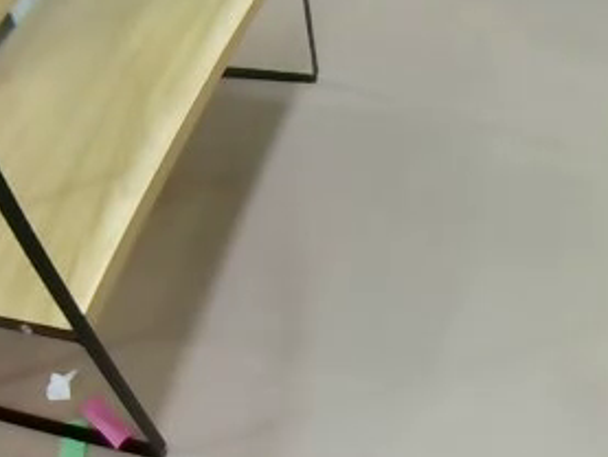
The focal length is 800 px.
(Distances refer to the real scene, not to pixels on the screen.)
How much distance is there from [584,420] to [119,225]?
330mm

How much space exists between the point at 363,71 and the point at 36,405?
0.436m

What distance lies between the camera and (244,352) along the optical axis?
22.98 inches

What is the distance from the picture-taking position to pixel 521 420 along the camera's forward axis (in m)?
0.516

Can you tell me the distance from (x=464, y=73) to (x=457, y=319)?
11.27 inches

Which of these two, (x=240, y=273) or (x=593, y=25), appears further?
(x=593, y=25)

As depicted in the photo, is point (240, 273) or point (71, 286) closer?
point (71, 286)

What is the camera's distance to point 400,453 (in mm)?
514

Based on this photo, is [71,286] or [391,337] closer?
[71,286]

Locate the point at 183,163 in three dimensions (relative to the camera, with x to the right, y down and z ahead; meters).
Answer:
(-0.111, -0.059, 0.723)

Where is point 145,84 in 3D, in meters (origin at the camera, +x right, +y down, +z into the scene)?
(-0.111, -0.099, 0.542)

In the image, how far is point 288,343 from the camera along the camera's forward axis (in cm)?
58.4

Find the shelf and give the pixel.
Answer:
(27,12)

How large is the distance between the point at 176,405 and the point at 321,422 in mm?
107

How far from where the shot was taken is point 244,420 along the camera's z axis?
0.546 metres

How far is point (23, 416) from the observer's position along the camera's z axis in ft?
1.873

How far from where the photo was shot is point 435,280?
23.65 inches

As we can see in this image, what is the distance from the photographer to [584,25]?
78.8 centimetres
